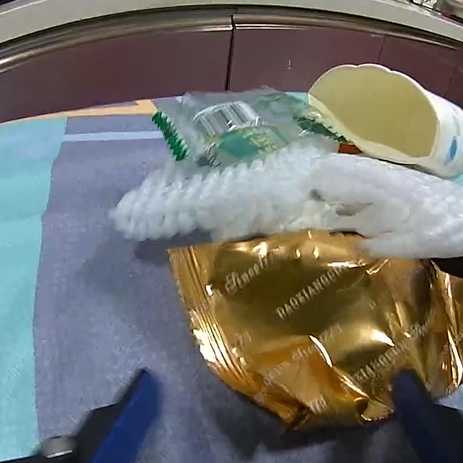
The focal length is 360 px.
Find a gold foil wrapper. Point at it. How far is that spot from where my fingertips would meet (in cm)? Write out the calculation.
Where the fingertips would meet: pixel (273, 374), depth ≈ 13.1 cm
Gold foil wrapper: pixel (330, 324), depth ≈ 11.2 cm
Forward = object depth - fingertip depth = 11.2 - 13.1 = -1.9 cm
Right of the fingertips ≈ 1.8 cm
Down from the fingertips ≈ -2.1 cm
Straight-line distance = √(forward² + right² + down²) = √((-1.9)² + 1.8² + (-2.1)²) = 3.4 cm
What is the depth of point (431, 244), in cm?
9.9
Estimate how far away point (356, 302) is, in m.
0.113
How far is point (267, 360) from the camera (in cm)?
10.9
